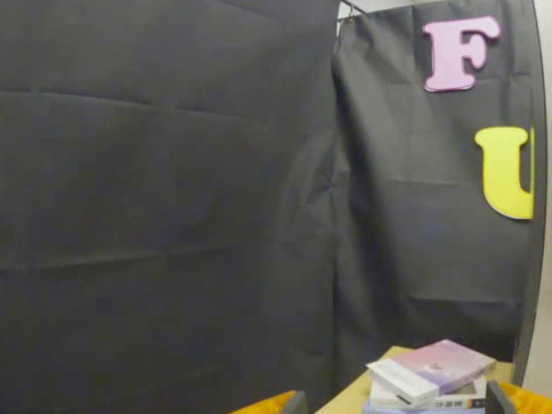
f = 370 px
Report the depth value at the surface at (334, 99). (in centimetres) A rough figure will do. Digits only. 133
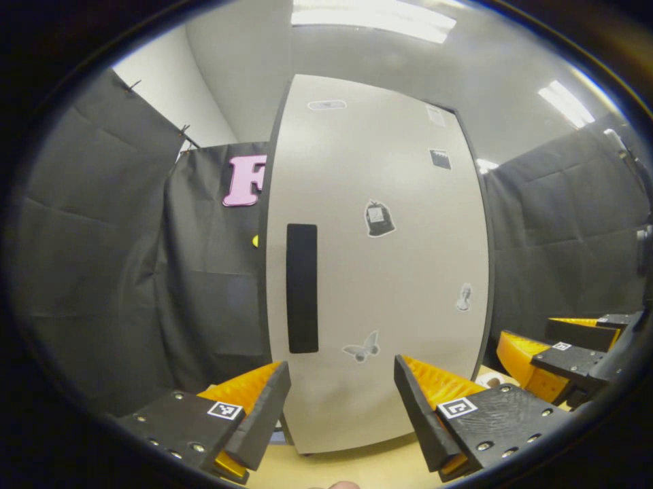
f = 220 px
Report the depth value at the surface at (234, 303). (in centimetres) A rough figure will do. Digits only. 87
